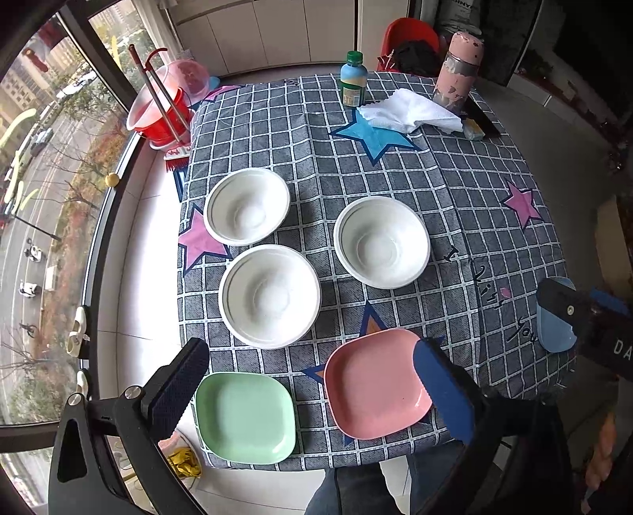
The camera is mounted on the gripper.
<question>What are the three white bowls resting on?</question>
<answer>a table with a checked tablecloth</answer>
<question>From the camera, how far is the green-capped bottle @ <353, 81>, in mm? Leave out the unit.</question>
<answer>365</answer>
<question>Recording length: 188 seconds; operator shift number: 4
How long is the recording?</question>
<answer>188 seconds</answer>
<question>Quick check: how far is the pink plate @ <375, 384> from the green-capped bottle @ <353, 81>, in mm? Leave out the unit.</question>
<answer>529</answer>
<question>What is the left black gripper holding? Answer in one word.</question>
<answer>nothing</answer>
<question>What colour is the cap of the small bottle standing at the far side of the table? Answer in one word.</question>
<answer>green</answer>
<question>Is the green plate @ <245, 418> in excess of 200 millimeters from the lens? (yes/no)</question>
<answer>Yes.</answer>
